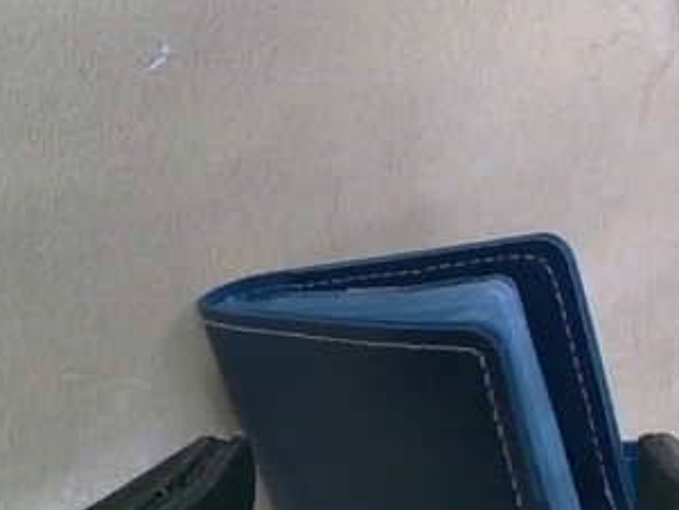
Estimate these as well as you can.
### What depth would a depth sensor at the camera report for the spot at pixel (x=62, y=400)? (Unit: cm) Leave out the unit.
18.5

### How far off is the spot at pixel (x=111, y=233) from whoever took this picture? (Unit: cm) Leave out the unit.
18.8

### Please report the distance between the lens and the spot at pixel (x=172, y=233). (Unit: cm) Leave out the unit.
19.4

### Find which of the spot at pixel (x=53, y=39) and the spot at pixel (x=639, y=420) lies farther from the camera.
spot at pixel (x=639, y=420)

### What distance is there between the spot at pixel (x=222, y=310) and the spot at pixel (x=53, y=39)? (Unit: cm) Leave out the unit.
5.7

### What's the depth of the spot at pixel (x=222, y=310) in this frame? (Unit: cm) Leave out the unit.
19.0

### Camera distance of the spot at pixel (x=32, y=326)? (Unit: cm) Leave out the unit.
18.2

### how far apart the spot at pixel (x=62, y=400) and the spot at pixel (x=639, y=420)
(Unit: cm) Leave out the unit.
15.9

